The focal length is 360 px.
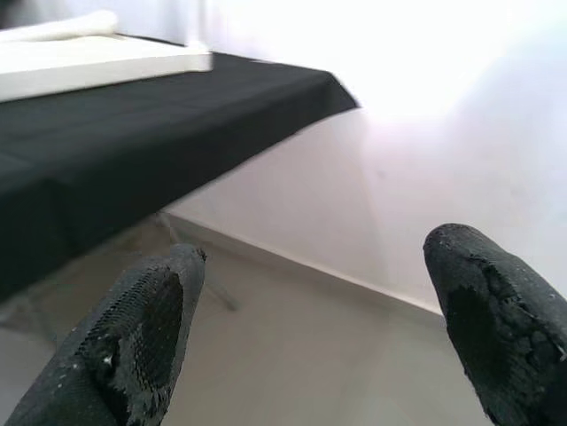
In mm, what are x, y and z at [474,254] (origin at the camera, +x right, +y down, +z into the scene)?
(43, 10, 80)

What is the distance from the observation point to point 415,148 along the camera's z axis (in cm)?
83.0

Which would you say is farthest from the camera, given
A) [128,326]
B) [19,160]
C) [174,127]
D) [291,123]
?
[291,123]

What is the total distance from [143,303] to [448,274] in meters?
0.07

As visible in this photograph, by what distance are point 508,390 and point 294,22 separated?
888mm

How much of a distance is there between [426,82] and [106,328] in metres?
0.82

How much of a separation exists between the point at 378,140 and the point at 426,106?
13.1 cm

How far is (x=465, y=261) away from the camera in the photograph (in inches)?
3.13

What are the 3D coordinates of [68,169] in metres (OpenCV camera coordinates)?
(-0.215, -0.040, 0.358)

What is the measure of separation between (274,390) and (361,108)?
0.70m

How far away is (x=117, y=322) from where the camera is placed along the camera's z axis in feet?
0.21

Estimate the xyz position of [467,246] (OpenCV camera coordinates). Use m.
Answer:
(0.044, 0.009, 0.085)

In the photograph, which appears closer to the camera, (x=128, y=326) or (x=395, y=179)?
(x=128, y=326)

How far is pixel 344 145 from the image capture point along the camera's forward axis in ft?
2.98

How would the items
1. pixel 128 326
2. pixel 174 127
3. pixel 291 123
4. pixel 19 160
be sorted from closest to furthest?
pixel 128 326
pixel 19 160
pixel 174 127
pixel 291 123

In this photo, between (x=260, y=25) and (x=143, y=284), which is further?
(x=260, y=25)

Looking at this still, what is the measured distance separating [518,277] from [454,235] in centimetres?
2.3

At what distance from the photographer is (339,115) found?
877mm

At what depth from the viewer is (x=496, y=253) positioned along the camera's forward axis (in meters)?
0.08

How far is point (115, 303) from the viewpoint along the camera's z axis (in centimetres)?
7.0

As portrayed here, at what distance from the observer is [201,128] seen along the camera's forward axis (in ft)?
1.65

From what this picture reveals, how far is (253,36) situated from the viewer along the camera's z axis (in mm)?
882
